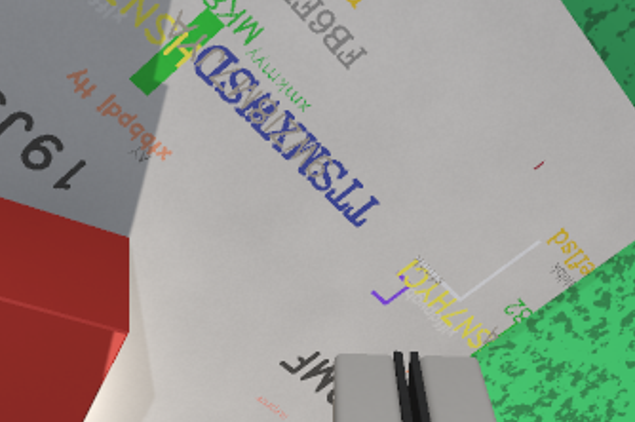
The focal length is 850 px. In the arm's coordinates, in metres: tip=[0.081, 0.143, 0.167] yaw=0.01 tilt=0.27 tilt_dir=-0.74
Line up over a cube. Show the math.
Cube: at (23, 326)
Spot straight below the gripper: (291, 100)
Gap right in the image ≈ -0.054 m
Gap up in the image ≈ -0.025 m
Image right, in the arm's axes = (cos(yaw), sin(yaw)) = (cos(0.01), sin(0.01)) = (1.000, 0.010)
Image up, in the arm's axes = (-sin(yaw), cos(yaw)) = (-0.010, 1.000)
Move = gap right × image right + gap up × image up = -0.054 × (1.000, 0.010) + (-0.025) × (-0.010, 1.000) = (-0.054, -0.026) m
Target = tip + move = (0.081, 0.143) + (-0.054, -0.026) = (0.027, 0.117) m
Distance to move = √((-0.054)² + (-0.026)²) = 0.060 m
Already lined up (within 0.02 m)? 0.060 ≥ 0.02, so no
